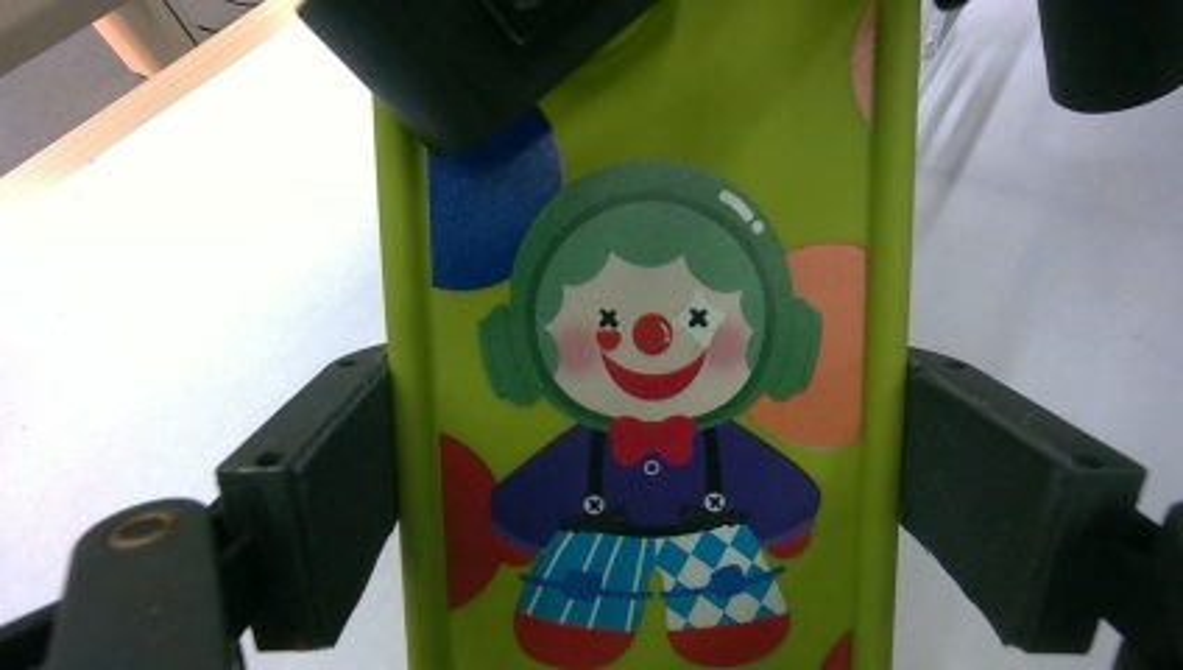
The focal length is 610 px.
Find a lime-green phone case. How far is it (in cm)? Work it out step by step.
Location: (645, 258)
Endpoints: (392, 335), (905, 335)
Span in the image = 905 − 392 = 513 px
True span ≈ 6.8 cm
Depth = focal length × true span ÷ span in the image = 610 × 6.8 ÷ 513 = 8.1 cm
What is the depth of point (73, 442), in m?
0.219
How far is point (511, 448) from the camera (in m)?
0.081
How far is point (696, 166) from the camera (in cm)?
7.7
